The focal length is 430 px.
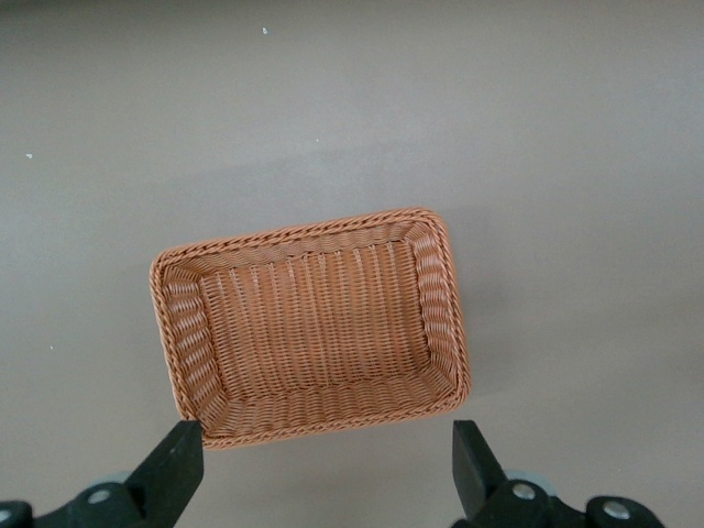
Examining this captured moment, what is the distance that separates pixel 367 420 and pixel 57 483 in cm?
42.8

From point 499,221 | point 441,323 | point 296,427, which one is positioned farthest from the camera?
point 499,221

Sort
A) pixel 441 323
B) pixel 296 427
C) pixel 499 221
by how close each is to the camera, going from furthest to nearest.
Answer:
pixel 499 221 → pixel 441 323 → pixel 296 427

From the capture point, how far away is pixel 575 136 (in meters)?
0.528

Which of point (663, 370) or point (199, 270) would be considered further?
point (663, 370)

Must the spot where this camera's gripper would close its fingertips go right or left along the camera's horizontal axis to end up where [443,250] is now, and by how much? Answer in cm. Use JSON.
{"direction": "right", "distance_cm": 10.7}

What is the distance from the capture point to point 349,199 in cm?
53.1

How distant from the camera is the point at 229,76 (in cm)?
51.4

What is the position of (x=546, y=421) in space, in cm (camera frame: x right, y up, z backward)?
(25.2, -20.3, -56.0)

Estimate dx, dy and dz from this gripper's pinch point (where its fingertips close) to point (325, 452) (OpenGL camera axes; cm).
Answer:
(-2.9, -17.5, -38.4)

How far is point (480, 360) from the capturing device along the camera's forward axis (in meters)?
0.552

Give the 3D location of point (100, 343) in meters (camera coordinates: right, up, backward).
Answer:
(-0.325, -0.096, -0.540)

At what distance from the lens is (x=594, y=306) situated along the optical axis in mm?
548

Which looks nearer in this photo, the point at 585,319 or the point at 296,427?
the point at 296,427

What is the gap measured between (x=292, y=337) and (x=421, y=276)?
0.181m

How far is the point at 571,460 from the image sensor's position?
56.5 cm

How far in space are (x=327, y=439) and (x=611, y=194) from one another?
0.477 meters

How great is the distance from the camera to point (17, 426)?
54.8 cm

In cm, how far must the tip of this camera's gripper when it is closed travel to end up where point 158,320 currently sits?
35.3

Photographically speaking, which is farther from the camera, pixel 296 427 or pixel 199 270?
pixel 199 270

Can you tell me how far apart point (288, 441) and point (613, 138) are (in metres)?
0.562

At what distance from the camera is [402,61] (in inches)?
20.30

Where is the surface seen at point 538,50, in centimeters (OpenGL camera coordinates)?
(22.4, 26.8, -51.7)

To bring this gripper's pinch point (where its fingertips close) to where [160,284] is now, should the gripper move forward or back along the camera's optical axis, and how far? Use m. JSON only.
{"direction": "forward", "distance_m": 0.292}

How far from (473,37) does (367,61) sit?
0.432ft

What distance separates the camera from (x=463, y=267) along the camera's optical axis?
0.541 metres

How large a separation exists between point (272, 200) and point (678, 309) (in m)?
0.541
